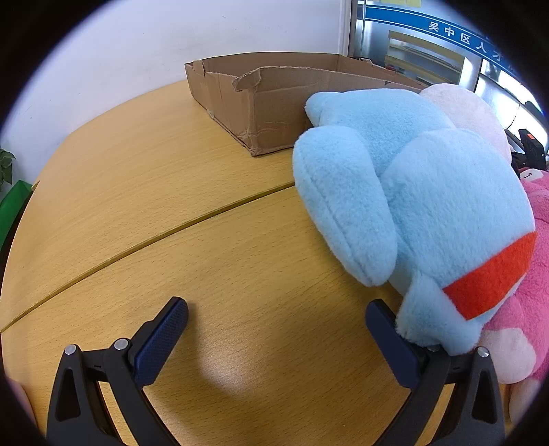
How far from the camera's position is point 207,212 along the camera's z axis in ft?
0.552

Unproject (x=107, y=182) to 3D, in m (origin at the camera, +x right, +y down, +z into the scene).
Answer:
(-0.210, -0.068, 0.198)

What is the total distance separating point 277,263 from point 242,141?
0.461 feet

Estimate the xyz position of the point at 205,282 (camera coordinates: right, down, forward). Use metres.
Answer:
(-0.047, 0.031, 0.136)

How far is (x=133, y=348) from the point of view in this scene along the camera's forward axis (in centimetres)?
6.3

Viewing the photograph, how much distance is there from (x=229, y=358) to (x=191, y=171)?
6.97 inches

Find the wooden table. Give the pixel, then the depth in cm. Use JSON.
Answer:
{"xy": [172, 206], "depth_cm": 17.2}

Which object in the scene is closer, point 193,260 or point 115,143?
point 193,260

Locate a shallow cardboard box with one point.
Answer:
[275, 100]

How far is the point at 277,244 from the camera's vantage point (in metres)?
0.153

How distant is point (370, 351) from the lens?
108mm

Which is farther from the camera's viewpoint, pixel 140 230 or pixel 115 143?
pixel 115 143

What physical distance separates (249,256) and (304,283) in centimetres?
4.2

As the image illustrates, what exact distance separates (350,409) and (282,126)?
0.235 m

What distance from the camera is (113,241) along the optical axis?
150 millimetres

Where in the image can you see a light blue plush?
(429, 206)

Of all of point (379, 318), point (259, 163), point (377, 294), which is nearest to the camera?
point (379, 318)

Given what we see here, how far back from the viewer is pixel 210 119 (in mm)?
277

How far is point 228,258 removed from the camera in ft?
0.479

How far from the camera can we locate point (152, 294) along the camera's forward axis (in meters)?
0.128
